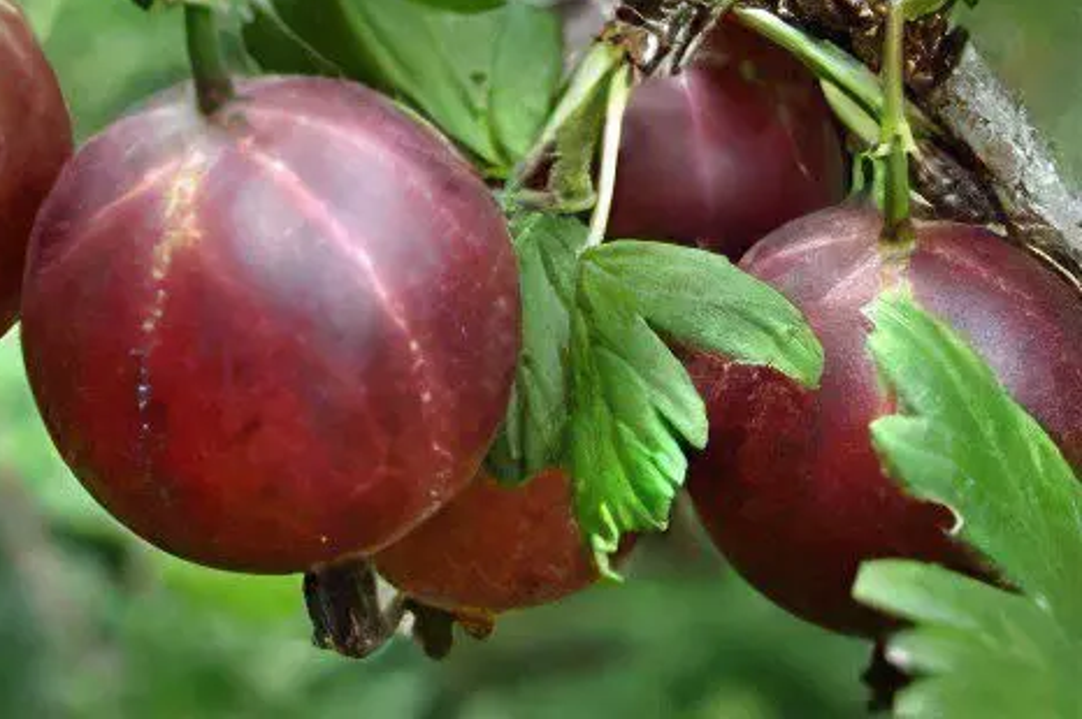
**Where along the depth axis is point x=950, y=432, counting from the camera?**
12.1 centimetres

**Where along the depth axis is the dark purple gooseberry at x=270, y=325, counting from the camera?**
11.4 centimetres

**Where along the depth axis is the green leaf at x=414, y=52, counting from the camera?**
14.5 centimetres

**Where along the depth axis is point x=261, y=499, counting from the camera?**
11.6 centimetres

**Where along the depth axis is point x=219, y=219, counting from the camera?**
11.5 centimetres

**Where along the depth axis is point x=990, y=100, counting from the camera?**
14.4 centimetres

